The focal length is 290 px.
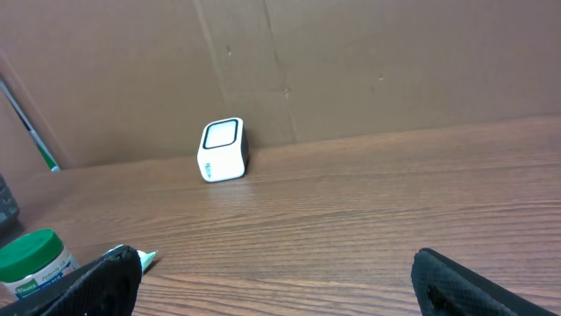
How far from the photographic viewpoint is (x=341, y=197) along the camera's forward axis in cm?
43.1

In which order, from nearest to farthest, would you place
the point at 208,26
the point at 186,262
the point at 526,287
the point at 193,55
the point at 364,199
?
the point at 526,287 → the point at 186,262 → the point at 364,199 → the point at 208,26 → the point at 193,55

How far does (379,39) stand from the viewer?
52.3 cm

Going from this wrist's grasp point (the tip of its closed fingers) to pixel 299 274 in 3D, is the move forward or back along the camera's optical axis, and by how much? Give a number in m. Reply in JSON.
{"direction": "forward", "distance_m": 0.226}

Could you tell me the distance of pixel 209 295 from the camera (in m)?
0.323

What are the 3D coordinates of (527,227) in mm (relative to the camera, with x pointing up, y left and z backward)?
(-77, -270, -305)

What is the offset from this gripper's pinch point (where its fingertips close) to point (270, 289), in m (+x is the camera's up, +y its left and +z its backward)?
(-0.110, 0.008, -0.216)

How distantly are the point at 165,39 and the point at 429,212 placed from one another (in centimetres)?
61.2

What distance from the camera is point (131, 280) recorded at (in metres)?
0.090

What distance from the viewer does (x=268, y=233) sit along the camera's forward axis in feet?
1.298

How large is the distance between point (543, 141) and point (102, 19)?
887 millimetres

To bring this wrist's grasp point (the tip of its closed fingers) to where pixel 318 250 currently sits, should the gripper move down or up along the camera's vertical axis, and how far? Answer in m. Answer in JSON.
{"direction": "down", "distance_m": 0.079}

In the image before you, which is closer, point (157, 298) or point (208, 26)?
point (157, 298)

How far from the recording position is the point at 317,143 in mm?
627

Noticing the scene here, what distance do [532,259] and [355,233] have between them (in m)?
0.171

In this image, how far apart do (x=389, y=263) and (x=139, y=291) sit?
0.987ft

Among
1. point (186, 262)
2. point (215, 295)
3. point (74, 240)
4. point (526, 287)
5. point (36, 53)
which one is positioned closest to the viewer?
point (526, 287)

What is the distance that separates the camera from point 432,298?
0.273ft

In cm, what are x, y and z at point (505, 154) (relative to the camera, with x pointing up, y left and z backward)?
(0.3, -34.9, -43.3)

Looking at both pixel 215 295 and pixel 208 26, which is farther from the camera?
pixel 208 26

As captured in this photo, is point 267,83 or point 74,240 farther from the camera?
point 267,83

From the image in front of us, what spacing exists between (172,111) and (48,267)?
0.446 meters

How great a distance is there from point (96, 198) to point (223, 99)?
36.1cm

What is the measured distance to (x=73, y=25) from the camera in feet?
2.198

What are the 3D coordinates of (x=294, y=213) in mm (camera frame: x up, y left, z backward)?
(-85, -24, -424)

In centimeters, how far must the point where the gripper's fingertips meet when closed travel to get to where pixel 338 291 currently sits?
22.8

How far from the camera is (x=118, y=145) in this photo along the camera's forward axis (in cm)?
81.5
